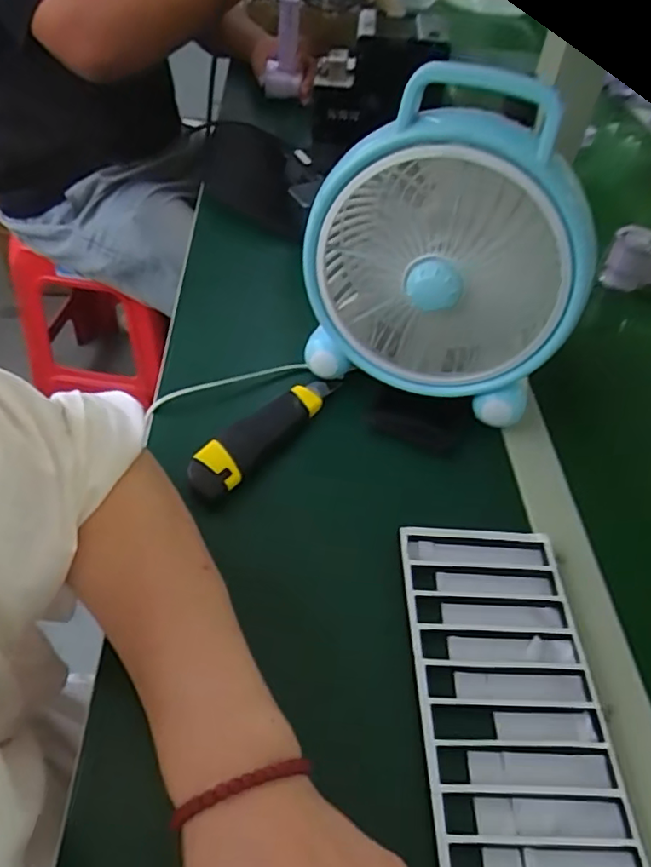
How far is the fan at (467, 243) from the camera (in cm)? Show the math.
Edge pixels: (486, 66), (486, 425)
Real span parallel to the image plane ≈ 27.8 cm
Span in the image = 425 - 66 = 359 px
Focal length ≈ 620 px
Depth = focal length × real span / span in the image = 620 × 27.8 / 359 = 48.0 cm
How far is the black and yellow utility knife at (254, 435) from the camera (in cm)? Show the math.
Edge pixels: (196, 496), (337, 380)
Real span parallel to the image plane ≈ 15.0 cm
Span in the image = √((337 - 196)² + (496 - 380)²) = 183 px
Depth = focal length × real span / span in the image = 620 × 15.0 / 183 = 50.8 cm
